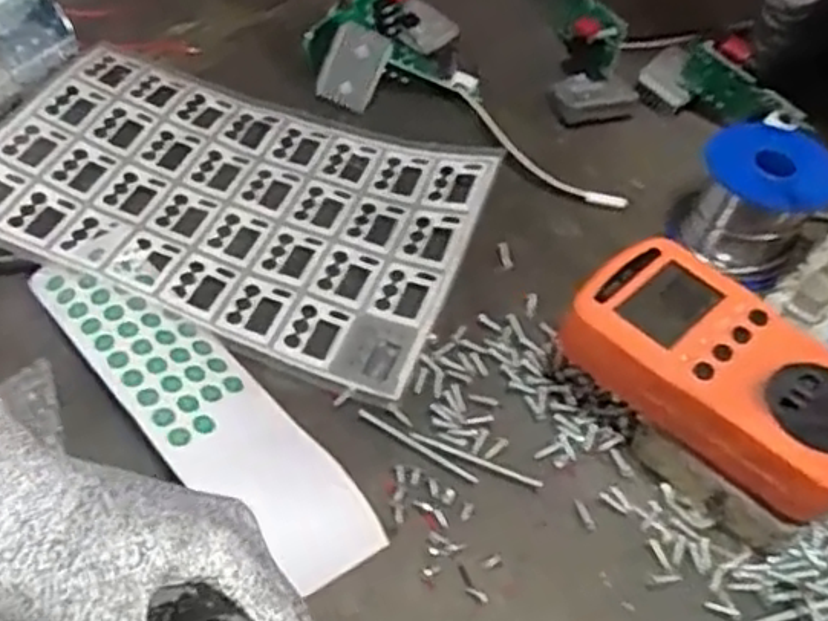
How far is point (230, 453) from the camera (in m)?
0.40
